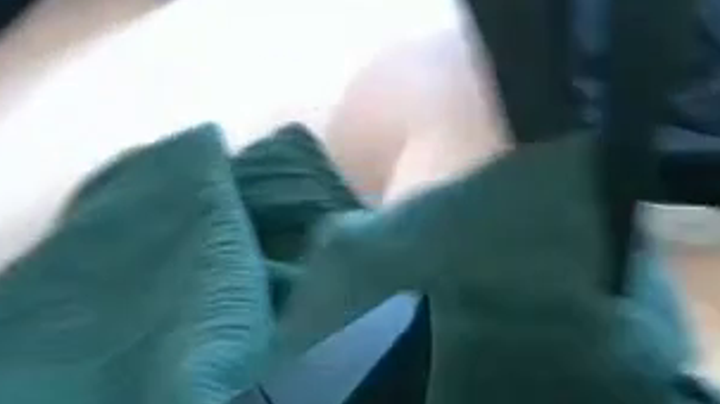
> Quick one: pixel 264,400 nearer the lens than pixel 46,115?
yes
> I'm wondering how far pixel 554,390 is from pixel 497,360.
1cm
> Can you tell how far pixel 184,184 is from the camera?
38cm
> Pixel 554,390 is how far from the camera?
11cm
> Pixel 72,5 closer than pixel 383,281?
no
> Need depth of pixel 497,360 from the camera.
12cm
